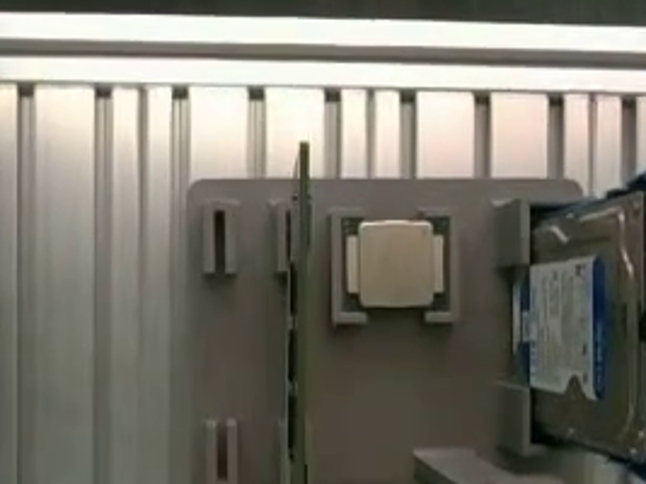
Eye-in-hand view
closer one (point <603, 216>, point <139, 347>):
point <603, 216>
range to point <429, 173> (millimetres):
513
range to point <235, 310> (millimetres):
487
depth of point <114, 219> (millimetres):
496
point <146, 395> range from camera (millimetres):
489
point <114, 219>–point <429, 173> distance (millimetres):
167
